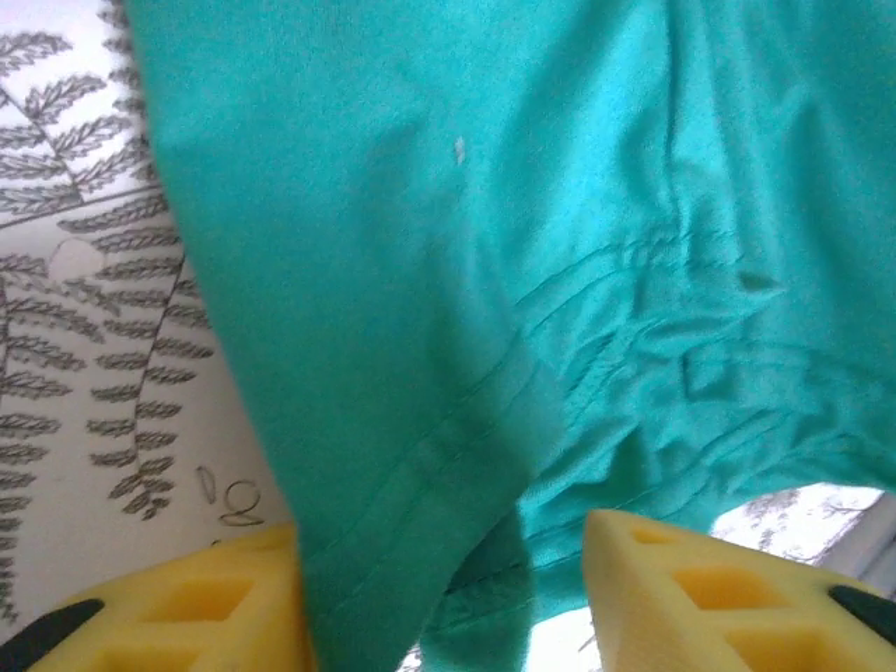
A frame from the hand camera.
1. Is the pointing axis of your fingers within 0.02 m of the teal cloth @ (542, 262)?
no
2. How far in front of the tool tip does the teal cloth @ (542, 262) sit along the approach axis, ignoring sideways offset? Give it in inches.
1.6
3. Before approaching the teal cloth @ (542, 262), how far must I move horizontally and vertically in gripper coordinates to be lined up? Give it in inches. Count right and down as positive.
[0.7, -1.4]
